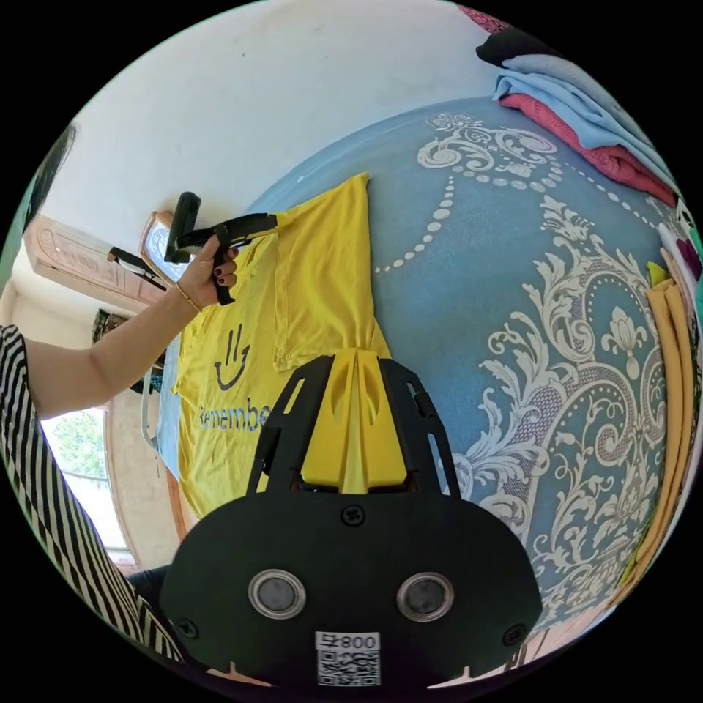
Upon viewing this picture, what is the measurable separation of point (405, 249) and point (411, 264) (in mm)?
27

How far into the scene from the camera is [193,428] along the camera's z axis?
17.21 inches

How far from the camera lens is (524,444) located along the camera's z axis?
12.2 centimetres

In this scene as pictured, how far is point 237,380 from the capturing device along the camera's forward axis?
0.344m

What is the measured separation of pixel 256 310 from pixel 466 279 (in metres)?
0.348

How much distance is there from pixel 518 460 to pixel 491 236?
21.9 cm

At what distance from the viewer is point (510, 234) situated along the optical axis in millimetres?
156

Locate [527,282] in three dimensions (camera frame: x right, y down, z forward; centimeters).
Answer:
(16.2, -7.0, 14.2)

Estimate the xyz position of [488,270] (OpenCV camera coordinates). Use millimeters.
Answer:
(133, -85, 166)

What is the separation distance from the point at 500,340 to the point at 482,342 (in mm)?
17

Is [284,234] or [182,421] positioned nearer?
[284,234]

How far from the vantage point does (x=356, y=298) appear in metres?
0.227

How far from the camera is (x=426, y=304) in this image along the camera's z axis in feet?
0.645

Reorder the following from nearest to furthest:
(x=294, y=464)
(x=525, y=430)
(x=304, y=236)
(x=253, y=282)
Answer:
(x=294, y=464), (x=525, y=430), (x=304, y=236), (x=253, y=282)

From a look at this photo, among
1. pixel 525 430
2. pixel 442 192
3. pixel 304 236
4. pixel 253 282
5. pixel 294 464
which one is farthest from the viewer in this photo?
pixel 253 282

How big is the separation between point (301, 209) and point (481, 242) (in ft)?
1.142

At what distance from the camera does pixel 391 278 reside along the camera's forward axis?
0.226 metres

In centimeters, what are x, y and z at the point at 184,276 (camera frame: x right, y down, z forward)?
(-25.9, -12.3, 23.4)

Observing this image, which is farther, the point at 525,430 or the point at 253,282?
the point at 253,282

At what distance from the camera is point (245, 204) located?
0.626 metres

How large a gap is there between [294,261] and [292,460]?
33.2cm

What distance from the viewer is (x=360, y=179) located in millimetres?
280

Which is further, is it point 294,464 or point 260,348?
point 260,348
